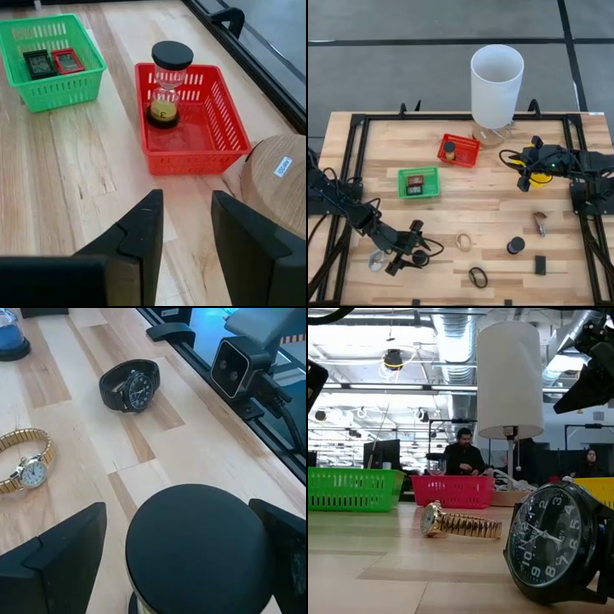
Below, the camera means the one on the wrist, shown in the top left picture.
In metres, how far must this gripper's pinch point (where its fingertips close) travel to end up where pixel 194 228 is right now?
0.187

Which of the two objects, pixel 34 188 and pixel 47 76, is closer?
pixel 34 188

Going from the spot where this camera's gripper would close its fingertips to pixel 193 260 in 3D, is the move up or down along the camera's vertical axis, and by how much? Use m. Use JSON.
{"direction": "down", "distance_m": 0.084}

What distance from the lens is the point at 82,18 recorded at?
536mm

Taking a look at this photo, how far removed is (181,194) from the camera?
307 millimetres

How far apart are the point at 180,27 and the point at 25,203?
0.442m

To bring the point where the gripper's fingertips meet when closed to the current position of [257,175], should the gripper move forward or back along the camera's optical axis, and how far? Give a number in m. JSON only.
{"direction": "forward", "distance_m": 0.183}

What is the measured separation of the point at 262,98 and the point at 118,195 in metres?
0.279

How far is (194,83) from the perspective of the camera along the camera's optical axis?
0.379 metres

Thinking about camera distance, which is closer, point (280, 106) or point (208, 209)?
point (208, 209)

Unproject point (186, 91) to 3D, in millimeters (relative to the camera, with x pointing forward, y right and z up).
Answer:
(388, 48, 87)

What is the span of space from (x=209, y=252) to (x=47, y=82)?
0.259 meters

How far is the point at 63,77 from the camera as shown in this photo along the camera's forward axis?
32.9 centimetres

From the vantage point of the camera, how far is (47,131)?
1.139 ft

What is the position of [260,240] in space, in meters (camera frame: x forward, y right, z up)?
(0.065, 0.026, -0.021)

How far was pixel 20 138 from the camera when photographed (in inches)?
13.25

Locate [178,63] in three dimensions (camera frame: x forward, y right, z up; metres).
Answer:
(0.293, 0.027, 0.095)

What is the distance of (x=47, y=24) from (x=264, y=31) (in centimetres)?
222.0

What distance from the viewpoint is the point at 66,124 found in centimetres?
35.8

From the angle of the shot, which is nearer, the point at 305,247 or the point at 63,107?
the point at 305,247

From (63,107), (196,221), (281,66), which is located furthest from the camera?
(281,66)

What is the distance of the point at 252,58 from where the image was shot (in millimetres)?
469

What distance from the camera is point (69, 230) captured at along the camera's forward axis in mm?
270

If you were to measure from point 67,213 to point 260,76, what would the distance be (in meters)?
0.359

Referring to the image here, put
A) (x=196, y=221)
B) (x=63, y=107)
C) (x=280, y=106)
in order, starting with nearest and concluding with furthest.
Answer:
(x=196, y=221)
(x=63, y=107)
(x=280, y=106)

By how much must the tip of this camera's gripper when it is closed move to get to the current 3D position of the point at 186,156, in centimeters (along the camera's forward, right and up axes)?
(17.5, 2.1, 1.5)

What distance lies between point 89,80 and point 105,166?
0.375 feet
